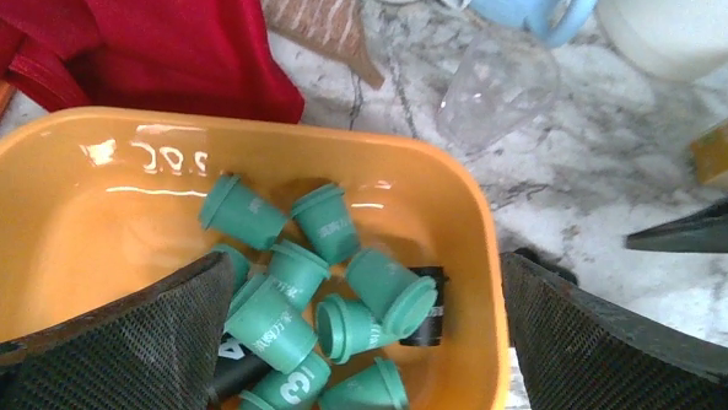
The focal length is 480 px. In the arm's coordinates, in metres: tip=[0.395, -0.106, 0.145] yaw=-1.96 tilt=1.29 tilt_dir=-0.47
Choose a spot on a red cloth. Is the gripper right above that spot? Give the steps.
Red cloth: pixel (109, 6)
Spot straight below the gripper: (309, 315)
Offset right in the picture ≈ -0.114 m
Offset up in the picture ≈ 0.149 m
Picture right, in the arm's axes = (cos(yaw), sin(yaw)) = (cos(-1.96), sin(-1.96)) = (-0.379, -0.925)
Picture up, in the arm's axes = (-sin(yaw), cos(yaw)) = (0.925, -0.379)
Move = offset right × picture right + offset up × picture up = -0.114 × (-0.379, -0.925) + 0.149 × (0.925, -0.379) = (0.181, 0.049) m
New position = tip + move = (0.395, -0.106) + (0.181, 0.049) = (0.576, -0.057) m
Length of the move = √(0.181² + 0.049²) = 0.188 m
Lined up (within 0.02 m)? 0.188 ≥ 0.02, so no
